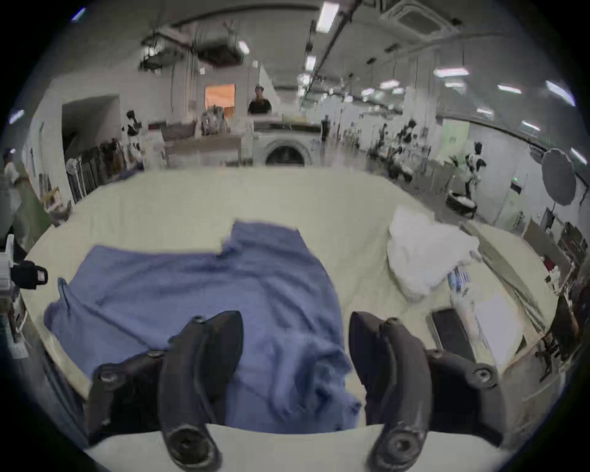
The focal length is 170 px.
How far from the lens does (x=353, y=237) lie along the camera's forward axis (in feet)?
1.37

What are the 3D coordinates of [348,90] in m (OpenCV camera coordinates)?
(2.184, -5.975, 5.292)

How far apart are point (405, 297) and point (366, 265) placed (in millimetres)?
104

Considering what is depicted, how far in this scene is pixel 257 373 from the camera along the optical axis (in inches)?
6.20

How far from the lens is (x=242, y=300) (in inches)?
9.81

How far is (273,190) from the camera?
619 mm

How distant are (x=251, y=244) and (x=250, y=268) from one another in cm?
6.1

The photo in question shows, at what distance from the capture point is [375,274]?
32.0 cm

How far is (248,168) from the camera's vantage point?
0.88m

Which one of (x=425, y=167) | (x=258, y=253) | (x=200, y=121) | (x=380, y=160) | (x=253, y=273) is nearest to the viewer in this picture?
(x=253, y=273)

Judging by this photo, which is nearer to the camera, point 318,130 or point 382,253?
point 382,253

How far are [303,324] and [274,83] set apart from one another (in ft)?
27.52

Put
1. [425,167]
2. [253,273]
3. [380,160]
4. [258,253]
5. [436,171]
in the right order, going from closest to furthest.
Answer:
[253,273] < [258,253] < [436,171] < [425,167] < [380,160]

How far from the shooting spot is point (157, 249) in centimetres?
32.8

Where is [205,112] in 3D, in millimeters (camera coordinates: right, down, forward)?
(-789, -1086, 1151)

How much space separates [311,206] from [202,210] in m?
0.34

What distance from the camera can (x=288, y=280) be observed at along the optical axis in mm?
282

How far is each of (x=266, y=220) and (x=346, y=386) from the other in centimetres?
40.0

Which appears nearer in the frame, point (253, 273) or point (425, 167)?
point (253, 273)

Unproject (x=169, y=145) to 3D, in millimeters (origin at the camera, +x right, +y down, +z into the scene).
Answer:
(-1044, -757, 1084)

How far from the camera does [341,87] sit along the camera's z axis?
526.1 centimetres

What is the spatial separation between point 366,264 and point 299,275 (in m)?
0.15

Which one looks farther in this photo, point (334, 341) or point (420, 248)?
point (420, 248)
